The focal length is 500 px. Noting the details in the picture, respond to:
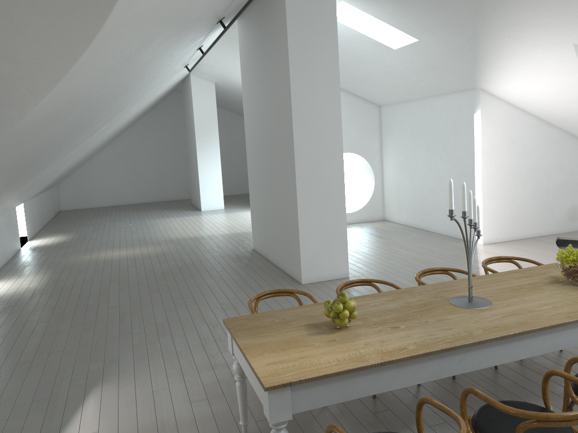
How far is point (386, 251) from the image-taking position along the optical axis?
27.6ft

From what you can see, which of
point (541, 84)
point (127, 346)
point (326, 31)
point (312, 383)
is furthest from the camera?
point (541, 84)

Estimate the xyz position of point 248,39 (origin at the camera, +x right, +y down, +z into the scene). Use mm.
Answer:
(-675, -2670, 8248)

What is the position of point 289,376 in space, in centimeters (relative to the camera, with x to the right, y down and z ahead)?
(0, 85, 242)

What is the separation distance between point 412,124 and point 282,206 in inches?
166

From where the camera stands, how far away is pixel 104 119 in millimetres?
7275

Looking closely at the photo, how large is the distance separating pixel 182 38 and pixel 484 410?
4510mm

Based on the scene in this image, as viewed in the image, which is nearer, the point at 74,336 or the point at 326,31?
the point at 74,336

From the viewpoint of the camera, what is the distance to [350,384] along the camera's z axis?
8.27ft

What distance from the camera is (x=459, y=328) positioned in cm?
289

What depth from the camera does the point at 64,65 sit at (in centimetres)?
270

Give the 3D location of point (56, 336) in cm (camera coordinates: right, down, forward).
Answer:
(-250, 146, 538)

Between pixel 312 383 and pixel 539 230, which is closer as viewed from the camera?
pixel 312 383

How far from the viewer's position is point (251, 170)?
8864mm

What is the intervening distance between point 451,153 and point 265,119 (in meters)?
3.60

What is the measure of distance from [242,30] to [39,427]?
22.2ft

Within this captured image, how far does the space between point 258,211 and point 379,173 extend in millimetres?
3953

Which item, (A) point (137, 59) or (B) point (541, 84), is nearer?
(A) point (137, 59)

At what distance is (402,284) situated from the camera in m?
6.51

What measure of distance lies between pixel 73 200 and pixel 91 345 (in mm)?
14042

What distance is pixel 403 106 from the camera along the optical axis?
34.2 feet

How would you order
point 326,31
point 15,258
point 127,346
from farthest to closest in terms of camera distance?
1. point 15,258
2. point 326,31
3. point 127,346

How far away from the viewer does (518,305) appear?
3.21 metres
